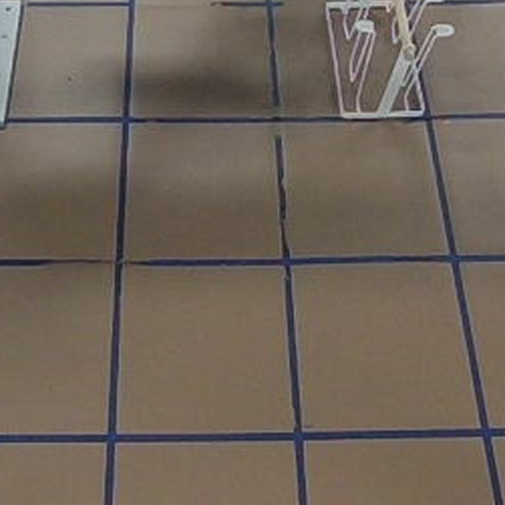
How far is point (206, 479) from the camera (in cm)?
92.0
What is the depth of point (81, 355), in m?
0.999
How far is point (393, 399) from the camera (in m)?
0.964
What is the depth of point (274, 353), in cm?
99.8
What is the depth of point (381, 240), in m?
1.074
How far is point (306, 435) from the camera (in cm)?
94.3
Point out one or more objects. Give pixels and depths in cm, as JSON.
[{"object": "white wire cup rack", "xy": [379, 51], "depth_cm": 122.7}]
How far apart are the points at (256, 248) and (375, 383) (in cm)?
24.1
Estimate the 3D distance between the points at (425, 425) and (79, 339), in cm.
46.4
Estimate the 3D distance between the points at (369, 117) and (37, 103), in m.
0.532
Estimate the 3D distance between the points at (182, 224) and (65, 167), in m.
0.205
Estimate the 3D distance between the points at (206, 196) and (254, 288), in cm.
16.1
